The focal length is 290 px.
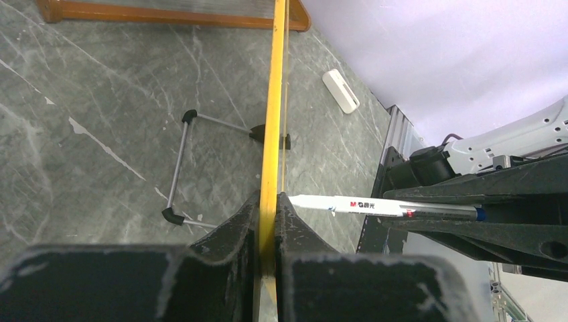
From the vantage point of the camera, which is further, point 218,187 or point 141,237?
point 218,187

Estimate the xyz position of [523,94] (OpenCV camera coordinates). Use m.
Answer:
(0.587, -0.166, 0.697)

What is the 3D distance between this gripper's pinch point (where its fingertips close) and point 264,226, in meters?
0.043

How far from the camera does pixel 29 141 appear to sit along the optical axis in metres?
0.274

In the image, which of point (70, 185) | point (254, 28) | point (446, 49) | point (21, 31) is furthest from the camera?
point (446, 49)

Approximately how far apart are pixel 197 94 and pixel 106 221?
0.211 m

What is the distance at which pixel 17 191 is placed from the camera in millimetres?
256

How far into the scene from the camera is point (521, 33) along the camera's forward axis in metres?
0.623

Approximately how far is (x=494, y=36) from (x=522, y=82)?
0.137m

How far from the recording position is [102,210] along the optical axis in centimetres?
29.1

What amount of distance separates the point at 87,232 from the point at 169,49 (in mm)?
273

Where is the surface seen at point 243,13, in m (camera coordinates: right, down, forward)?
(-0.078, -0.292, 0.561)

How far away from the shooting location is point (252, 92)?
1.620ft

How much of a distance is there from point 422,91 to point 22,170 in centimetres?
84.5

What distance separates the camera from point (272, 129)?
0.131 metres

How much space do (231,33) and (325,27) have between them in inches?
14.49

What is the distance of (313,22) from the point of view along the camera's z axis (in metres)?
0.729

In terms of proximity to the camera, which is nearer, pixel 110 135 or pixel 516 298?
pixel 110 135

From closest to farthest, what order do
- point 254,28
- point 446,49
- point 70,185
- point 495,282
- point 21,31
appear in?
point 70,185
point 21,31
point 254,28
point 446,49
point 495,282

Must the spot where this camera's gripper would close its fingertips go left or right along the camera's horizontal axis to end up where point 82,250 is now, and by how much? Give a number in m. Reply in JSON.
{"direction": "left", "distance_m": 0.019}

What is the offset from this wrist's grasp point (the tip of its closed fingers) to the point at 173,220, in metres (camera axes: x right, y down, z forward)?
(-0.120, 0.048, 0.180)

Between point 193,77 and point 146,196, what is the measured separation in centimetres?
19.4

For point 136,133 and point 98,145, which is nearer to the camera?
point 98,145

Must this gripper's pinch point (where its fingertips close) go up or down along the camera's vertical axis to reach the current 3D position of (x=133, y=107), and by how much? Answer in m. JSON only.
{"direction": "up", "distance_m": 0.085}

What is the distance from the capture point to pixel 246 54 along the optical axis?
52.1 cm

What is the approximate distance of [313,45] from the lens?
2.247ft

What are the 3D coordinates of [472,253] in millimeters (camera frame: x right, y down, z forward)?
(126, 60, 190)
